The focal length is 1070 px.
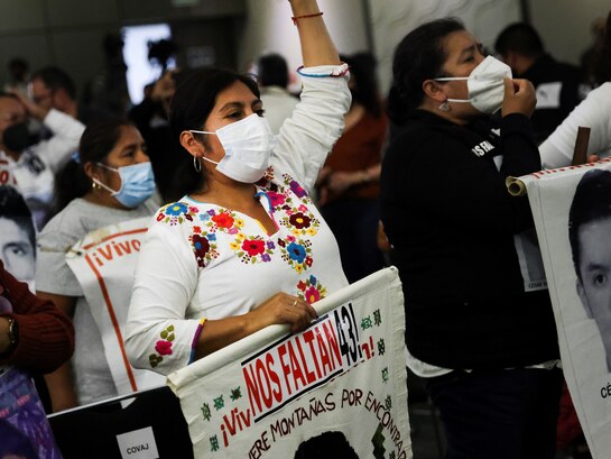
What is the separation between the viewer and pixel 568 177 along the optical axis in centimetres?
268

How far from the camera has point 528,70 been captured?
5735 mm

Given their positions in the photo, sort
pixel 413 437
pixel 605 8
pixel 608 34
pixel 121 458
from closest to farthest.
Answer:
pixel 121 458
pixel 608 34
pixel 413 437
pixel 605 8

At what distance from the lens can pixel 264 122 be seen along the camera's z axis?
255 cm

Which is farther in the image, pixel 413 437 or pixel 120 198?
pixel 413 437

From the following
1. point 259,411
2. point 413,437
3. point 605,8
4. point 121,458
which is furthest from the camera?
point 605,8

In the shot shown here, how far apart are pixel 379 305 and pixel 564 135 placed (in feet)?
3.37

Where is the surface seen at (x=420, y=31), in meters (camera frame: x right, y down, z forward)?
(0.31, -0.54, 2.94)

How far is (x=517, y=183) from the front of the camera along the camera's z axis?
2.56 m

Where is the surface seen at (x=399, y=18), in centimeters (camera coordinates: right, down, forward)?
(99, -223, 1140)

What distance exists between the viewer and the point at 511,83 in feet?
8.91

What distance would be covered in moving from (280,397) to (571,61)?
767 centimetres

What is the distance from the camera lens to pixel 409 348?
286cm

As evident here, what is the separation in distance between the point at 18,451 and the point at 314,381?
2.08 feet

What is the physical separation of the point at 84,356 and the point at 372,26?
892 centimetres

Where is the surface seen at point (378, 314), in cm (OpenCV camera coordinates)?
(17, 19, 246)

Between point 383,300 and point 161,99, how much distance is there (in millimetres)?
3249

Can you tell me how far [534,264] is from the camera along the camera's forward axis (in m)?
2.68

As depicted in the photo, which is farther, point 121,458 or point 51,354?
point 121,458

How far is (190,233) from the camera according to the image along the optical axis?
237cm

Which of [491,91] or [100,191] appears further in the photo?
[100,191]

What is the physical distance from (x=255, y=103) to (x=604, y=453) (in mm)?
1245

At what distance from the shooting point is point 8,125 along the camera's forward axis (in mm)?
4902
